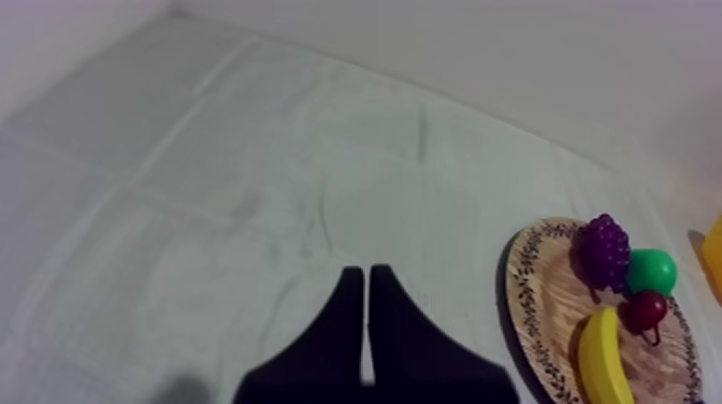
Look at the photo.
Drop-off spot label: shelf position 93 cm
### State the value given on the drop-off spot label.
93 cm

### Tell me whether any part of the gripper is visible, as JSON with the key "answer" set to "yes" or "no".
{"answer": "yes"}

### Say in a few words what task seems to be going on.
Picking or placing toy fruit

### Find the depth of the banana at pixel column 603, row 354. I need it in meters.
The camera is 0.291 meters from the banana at pixel column 603, row 354.

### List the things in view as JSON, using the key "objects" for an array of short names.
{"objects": ["round wooden plate with patterned rim", "yellow banana", "purple bunch of grapes", "round green object", "dark red cherry-like fruit", "yellow object at the right edge", "black gripper fingers", "white surface"]}

